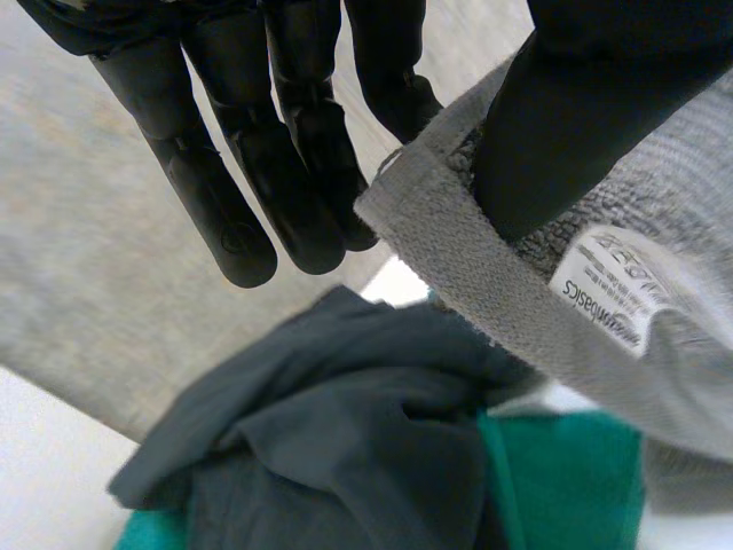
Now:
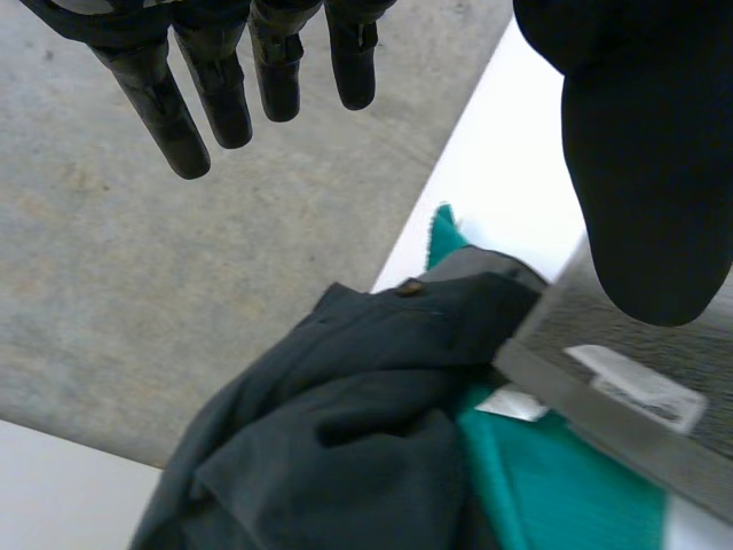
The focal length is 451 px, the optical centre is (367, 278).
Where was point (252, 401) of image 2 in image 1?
[297, 372]
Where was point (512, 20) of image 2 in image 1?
hidden
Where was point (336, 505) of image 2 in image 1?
[404, 468]
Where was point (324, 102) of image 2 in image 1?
[360, 115]
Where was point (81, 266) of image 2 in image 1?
[86, 203]
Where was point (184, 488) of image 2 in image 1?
[216, 437]
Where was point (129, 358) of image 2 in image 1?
[108, 306]
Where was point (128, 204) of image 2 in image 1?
[151, 156]
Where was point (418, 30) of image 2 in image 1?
[457, 76]
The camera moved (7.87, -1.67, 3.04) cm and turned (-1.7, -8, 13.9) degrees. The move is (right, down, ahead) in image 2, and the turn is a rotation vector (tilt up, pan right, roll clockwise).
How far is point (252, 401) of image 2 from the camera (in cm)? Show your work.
Match in image 1: (297, 372)
Lens distortion: small
Corrected for the turn = (297, 372) rotated by (1.7, 8, -13.9) degrees = (383, 364)
Shift in x = 383 - 252 = 131 px
Pixels from centre = 383 - 367 = 16 px
Depth = (focal length × move right - pixels from centre × move ahead) / shift = (451 × 7.87 - 16 × 3.04) / 131 = (3549.37 - 48.64) / 131 = 3500.73 / 131 = 26.7 cm
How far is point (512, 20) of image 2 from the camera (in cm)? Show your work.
Match in image 1: hidden, so can't triangulate
Depth ≈ 65.7 cm
